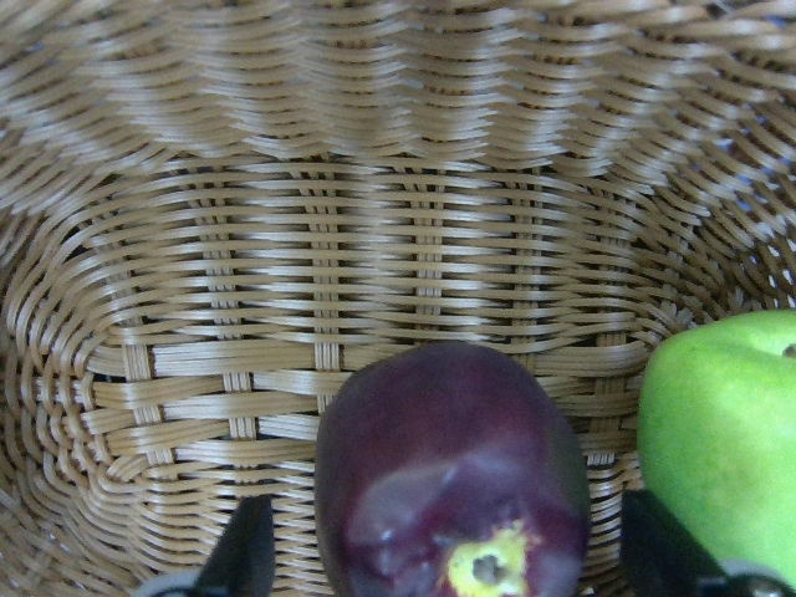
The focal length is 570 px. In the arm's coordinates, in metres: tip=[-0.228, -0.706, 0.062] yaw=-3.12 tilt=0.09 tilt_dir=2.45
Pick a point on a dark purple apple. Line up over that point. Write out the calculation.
Dark purple apple: at (448, 473)
Going straight down, the gripper lands at: (444, 510)
Offset right in the image ≈ -0.002 m
Offset up in the image ≈ 0.024 m
Image right, in the arm's axes = (cos(yaw), sin(yaw)) = (cos(-3.12), sin(-3.12)) = (-1.000, -0.022)
Image up, in the arm's axes = (-sin(yaw), cos(yaw)) = (0.022, -1.000)
Move = offset right · image right + offset up · image up = -0.002 · (-1.000, -0.022) + 0.024 · (0.022, -1.000) = (0.003, -0.024) m
Target = tip + move = (-0.228, -0.706) + (0.003, -0.024) = (-0.225, -0.730) m
Distance to move = √(0.003² + (-0.024)²) = 0.024 m
Lined up before the move (within 0.02 m)? 0.024 ≥ 0.02, so no
